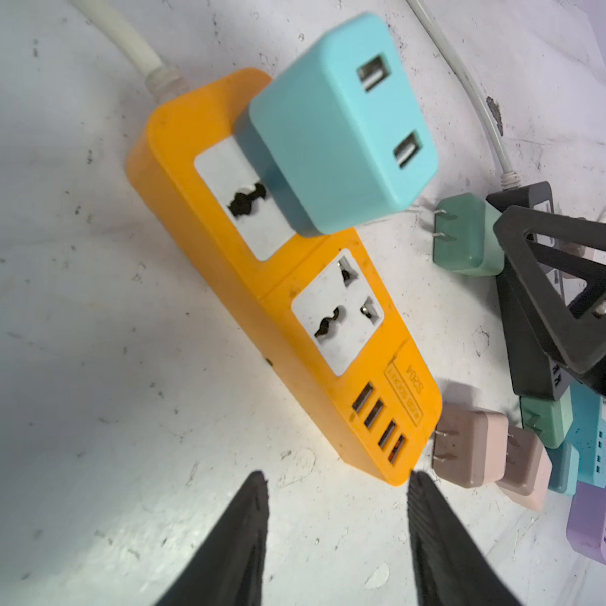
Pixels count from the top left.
Taking error as where the robot ended minus where it should be, in image x increasing rightward: if it should be at the orange socket strip but ended at the teal plug at <467, 251>, is the error positive or negative?
a) negative b) positive
b
Suppose a person claims the blue plug at <333, 135> is farther from the lens than the orange socket strip. Is that person right or wrong?
a) right b) wrong
b
Suppose wrapping paper unrolled sideways across the frame reached the orange socket strip first and the teal plug at <467, 251> second. Which edge, right or left, did it start at?
a) right b) left
b
Which wording, closer to or farther from, turns 'the teal plug at <467, 251> is ___ the lens than the blue plug at <333, 135>' into an incorrect statement?
a) closer to b) farther from
a
To crop the blue plug at <333, 135> out of the photo while keeping the orange socket strip, which edge should you trim from: bottom or top?
a) bottom b) top
b
